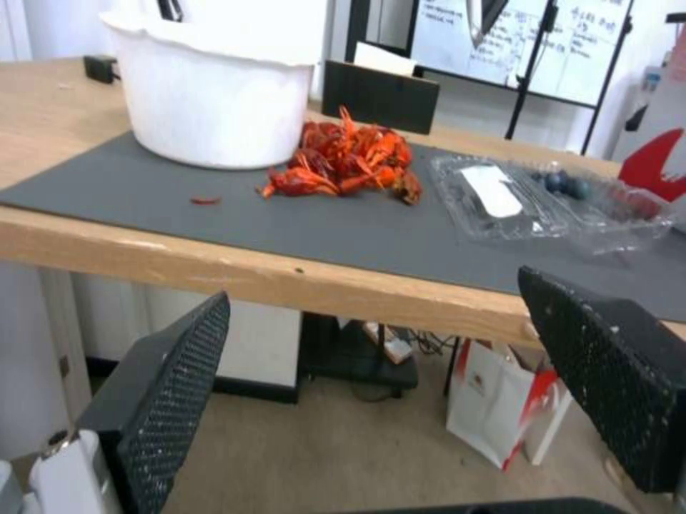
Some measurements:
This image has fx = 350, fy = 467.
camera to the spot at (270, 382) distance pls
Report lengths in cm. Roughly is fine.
about 114 cm
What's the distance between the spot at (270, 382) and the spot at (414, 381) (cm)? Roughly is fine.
about 50 cm
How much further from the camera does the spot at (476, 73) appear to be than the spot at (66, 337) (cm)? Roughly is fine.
about 157 cm
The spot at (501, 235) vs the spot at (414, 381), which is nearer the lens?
the spot at (501, 235)
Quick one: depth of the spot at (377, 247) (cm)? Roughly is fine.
about 28 cm
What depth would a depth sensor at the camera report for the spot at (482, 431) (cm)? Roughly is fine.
about 111 cm
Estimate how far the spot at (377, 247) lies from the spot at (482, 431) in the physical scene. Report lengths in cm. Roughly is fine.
about 102 cm
